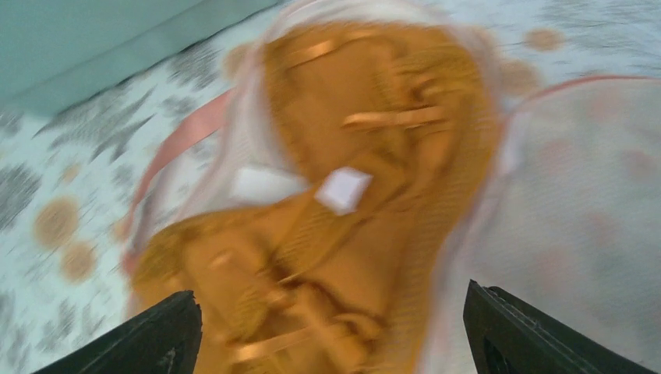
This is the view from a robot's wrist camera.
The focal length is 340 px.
To line up with the bra at [390, 195], should the gripper sidestep left or right?
right
Which side of the image would the unzipped laundry bag at [577, 202] move toward on its way to the bra at [390, 195], the left or the right?
left
If the gripper travels 8.8 cm the way it's pointing, do its fingertips pass the point level with the unzipped laundry bag at [577, 202]? (yes/no)
no
Advancing 4 cm: do the gripper fingertips pass the bra at [390, 195]? (yes/no)
no
